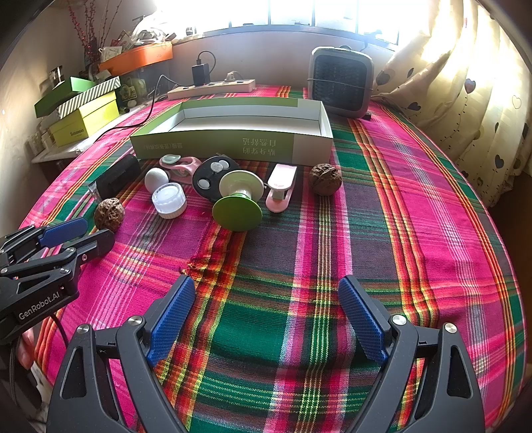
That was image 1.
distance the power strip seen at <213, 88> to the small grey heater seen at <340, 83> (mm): 343
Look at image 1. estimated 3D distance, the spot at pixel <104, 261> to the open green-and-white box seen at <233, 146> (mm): 163
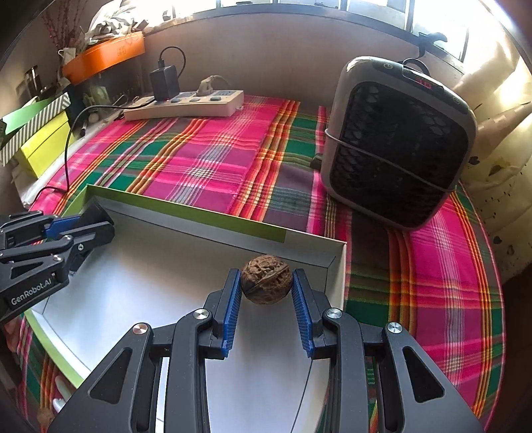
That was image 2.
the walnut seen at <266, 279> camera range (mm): 105
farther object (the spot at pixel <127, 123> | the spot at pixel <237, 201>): spot at pixel <127, 123>
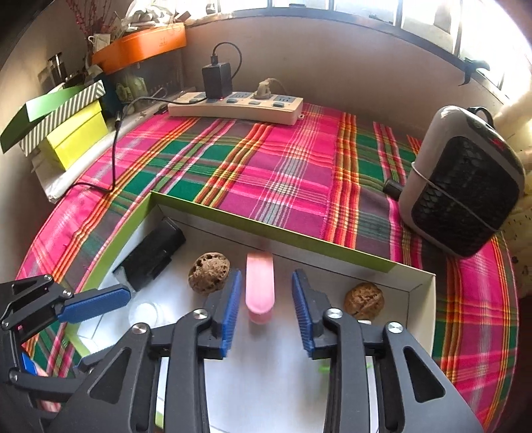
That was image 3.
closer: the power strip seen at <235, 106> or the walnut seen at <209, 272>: walnut
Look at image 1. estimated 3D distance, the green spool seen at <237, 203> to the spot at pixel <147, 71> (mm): 713
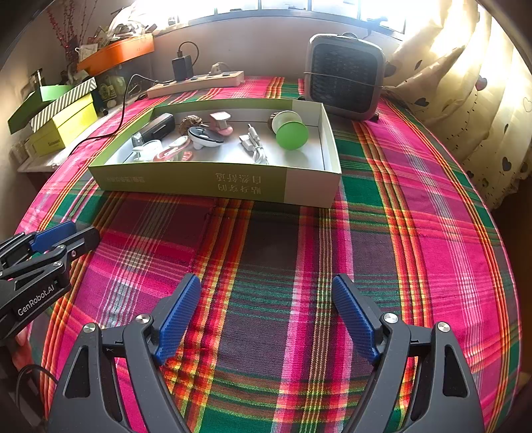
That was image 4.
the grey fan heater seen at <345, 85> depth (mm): 225
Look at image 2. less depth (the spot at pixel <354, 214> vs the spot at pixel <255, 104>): spot at pixel <354, 214>
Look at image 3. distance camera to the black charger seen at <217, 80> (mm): 283
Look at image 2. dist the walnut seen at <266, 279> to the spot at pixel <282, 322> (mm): 37
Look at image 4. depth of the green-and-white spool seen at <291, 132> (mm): 187
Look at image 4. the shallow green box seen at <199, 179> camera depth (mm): 148
